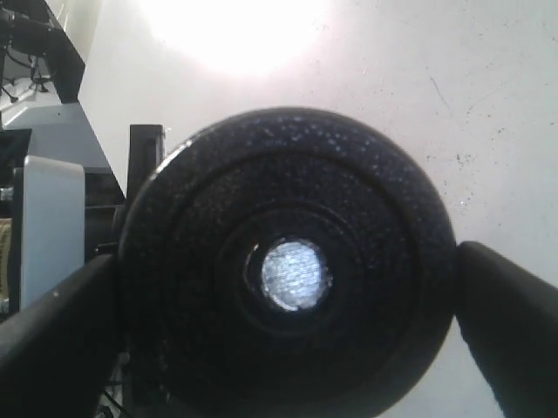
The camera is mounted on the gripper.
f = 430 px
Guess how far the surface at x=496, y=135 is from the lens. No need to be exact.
Looks like 24 cm.
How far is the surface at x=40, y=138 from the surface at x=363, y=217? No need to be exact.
About 144 cm, straight-line.
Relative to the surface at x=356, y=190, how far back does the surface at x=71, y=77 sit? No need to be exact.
Just about 107 cm.
